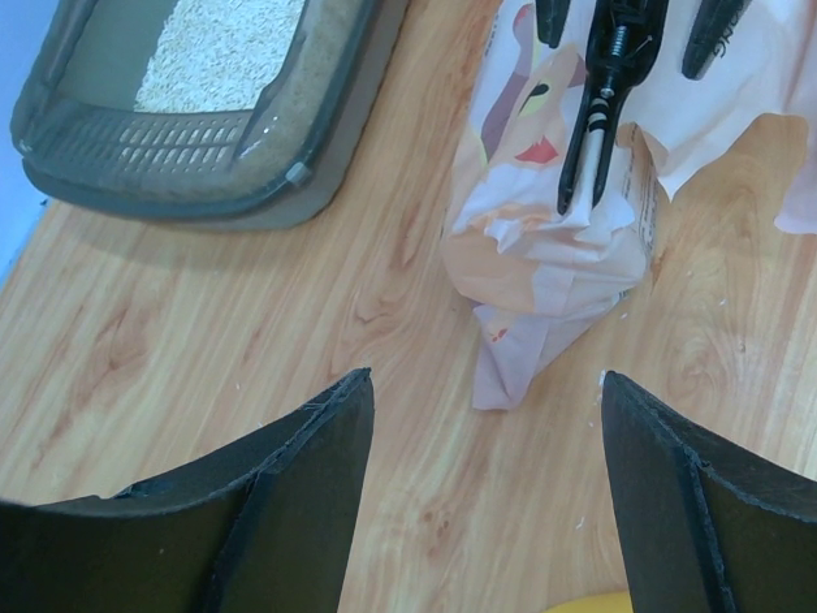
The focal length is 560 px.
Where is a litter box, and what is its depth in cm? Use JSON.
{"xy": [177, 143], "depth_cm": 35.9}
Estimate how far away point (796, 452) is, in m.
0.28
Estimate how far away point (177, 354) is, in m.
0.40
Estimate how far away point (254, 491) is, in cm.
7.5
